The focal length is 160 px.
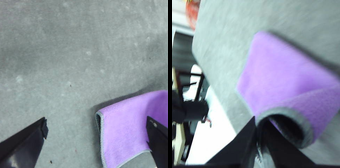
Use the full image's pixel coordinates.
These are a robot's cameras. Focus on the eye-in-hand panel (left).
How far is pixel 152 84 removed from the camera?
381mm

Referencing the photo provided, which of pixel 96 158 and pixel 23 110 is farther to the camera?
pixel 96 158

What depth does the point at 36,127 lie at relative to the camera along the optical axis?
10.9 cm

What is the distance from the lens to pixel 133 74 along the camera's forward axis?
35.2 centimetres

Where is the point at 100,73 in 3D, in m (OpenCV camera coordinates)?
(0.032, -0.021, 0.310)

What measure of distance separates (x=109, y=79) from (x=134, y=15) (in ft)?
0.538

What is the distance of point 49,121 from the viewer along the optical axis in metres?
0.263

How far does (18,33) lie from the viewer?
0.244 metres

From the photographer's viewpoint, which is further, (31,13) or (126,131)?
(126,131)

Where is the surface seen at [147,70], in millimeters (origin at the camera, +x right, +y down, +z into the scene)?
(152, -32, 373)

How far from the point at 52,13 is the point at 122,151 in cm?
28.8

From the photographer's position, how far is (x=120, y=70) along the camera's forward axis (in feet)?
1.099

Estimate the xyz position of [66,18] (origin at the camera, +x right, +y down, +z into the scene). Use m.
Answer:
(-0.029, -0.113, 0.280)

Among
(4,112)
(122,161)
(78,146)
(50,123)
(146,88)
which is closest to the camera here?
(4,112)

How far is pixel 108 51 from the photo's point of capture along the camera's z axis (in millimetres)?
322

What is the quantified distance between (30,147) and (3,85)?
0.160 metres

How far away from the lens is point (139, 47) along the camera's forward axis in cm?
36.4

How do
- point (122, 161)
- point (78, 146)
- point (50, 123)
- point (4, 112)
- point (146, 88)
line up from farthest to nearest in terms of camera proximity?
point (146, 88) → point (122, 161) → point (78, 146) → point (50, 123) → point (4, 112)

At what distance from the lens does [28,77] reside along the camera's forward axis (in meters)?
0.249

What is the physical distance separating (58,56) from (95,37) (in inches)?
3.36

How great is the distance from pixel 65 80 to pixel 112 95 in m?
0.104

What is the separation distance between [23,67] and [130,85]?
219 millimetres

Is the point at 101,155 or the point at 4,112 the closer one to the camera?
the point at 4,112
